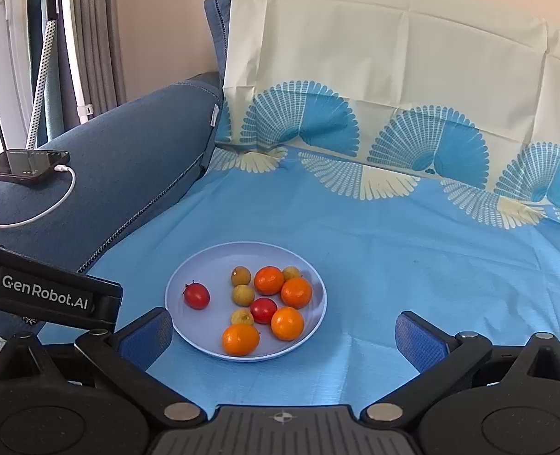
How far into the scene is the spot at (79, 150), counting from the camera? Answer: About 17 inches
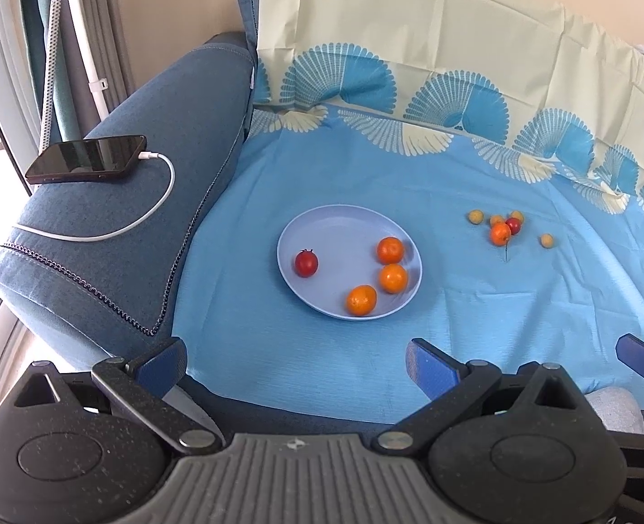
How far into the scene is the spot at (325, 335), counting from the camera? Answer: About 15 inches
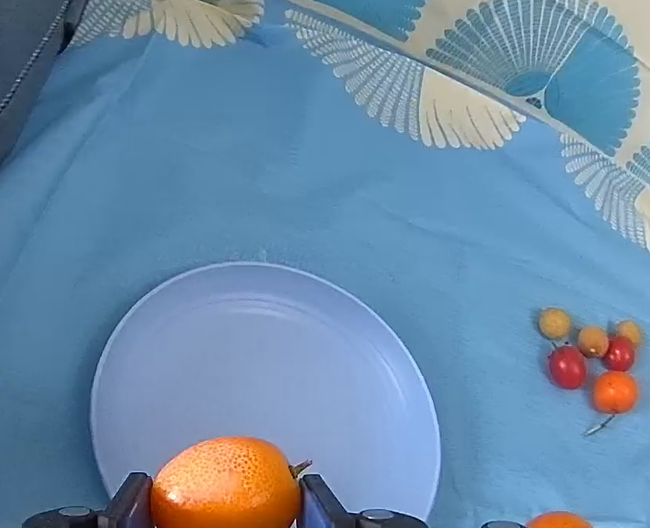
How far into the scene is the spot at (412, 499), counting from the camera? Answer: About 12 inches
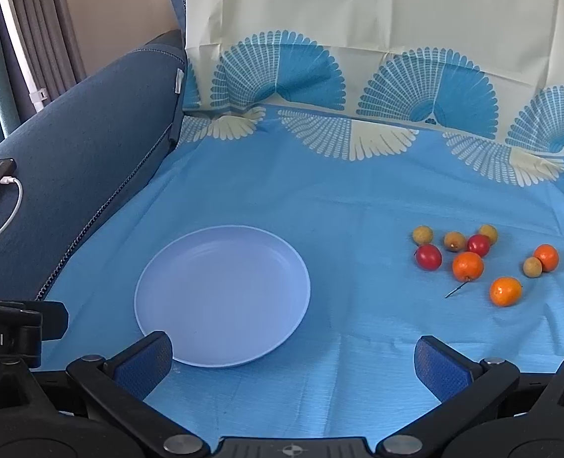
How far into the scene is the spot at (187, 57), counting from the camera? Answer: About 27 inches
